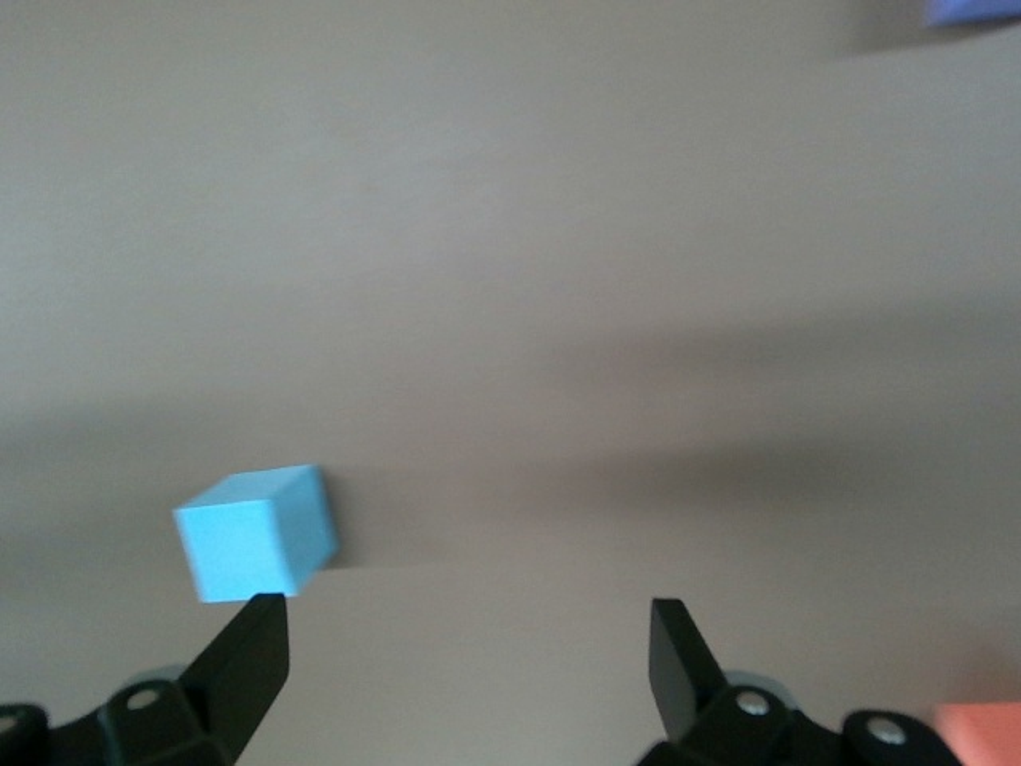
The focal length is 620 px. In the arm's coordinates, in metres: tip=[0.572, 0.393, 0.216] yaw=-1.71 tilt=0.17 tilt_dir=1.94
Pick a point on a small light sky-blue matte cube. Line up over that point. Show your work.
Small light sky-blue matte cube: at (257, 533)
Going straight down, the gripper lands at: (545, 414)
Offset right in the image: about -0.162 m
Offset up in the image: about -0.062 m
Image right, in the arm's axes = (cos(yaw), sin(yaw)) = (cos(-1.71), sin(-1.71)) = (-0.139, -0.990)
Image up, in the arm's axes = (-sin(yaw), cos(yaw)) = (0.990, -0.139)
Move = offset right * image right + offset up * image up = -0.162 * (-0.139, -0.990) + (-0.062) * (0.990, -0.139) = (-0.039, 0.169) m
Goal = tip + move = (0.572, 0.393) + (-0.039, 0.169) = (0.533, 0.562) m
Distance to move = sqrt((-0.039)^2 + 0.169^2) = 0.173 m
Already lined up (within 0.02 m)? 0.173 >= 0.02, so no
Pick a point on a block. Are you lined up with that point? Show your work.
Block: at (980, 733)
Going straight down, the gripper lands at: (545, 414)
Offset right in the image: about 0.260 m
Offset up in the image: about -0.186 m
Image right, in the arm's axes = (cos(yaw), sin(yaw)) = (cos(-1.71), sin(-1.71)) = (-0.139, -0.990)
Image up, in the arm's axes = (-sin(yaw), cos(yaw)) = (0.990, -0.139)
Move = offset right * image right + offset up * image up = 0.260 * (-0.139, -0.990) + (-0.186) * (0.990, -0.139) = (-0.220, -0.232) m
Goal = tip + move = (0.572, 0.393) + (-0.220, -0.232) = (0.352, 0.161) m
Distance to move = sqrt((-0.220)^2 + (-0.232)^2) = 0.320 m
Lined up (within 0.02 m)? 0.320 >= 0.02, so no
